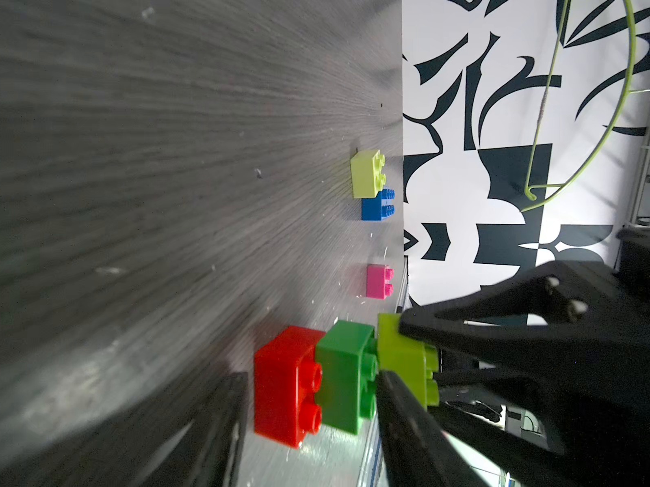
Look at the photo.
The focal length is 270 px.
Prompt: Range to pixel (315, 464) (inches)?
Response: It's 7 inches away.

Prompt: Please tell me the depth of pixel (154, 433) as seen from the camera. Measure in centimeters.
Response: It's about 7 centimeters away.

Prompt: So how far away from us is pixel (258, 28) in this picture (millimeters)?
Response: It's about 99 millimeters away.

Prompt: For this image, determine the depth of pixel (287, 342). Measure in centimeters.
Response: Roughly 11 centimeters from the viewpoint.

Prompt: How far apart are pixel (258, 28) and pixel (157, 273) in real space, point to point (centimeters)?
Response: It's about 9 centimeters.

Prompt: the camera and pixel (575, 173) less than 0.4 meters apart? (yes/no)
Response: no

